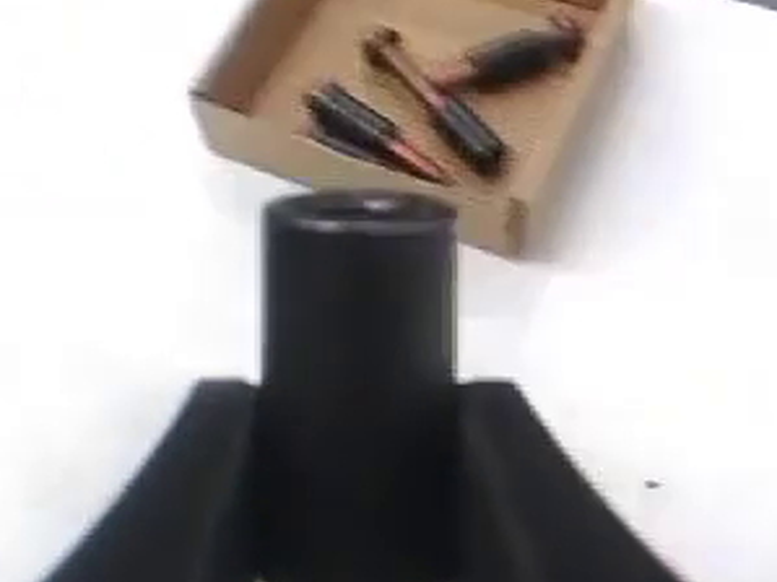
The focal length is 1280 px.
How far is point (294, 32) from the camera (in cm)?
60.8
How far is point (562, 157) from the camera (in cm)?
52.8
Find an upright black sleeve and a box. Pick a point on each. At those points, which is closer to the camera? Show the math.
Upright black sleeve: at (354, 362), depth ≈ 10.9 cm
Box: at (359, 164), depth ≈ 51.9 cm
Depths: 10.9 < 51.9
Closer to the camera: upright black sleeve
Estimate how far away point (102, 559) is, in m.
0.085
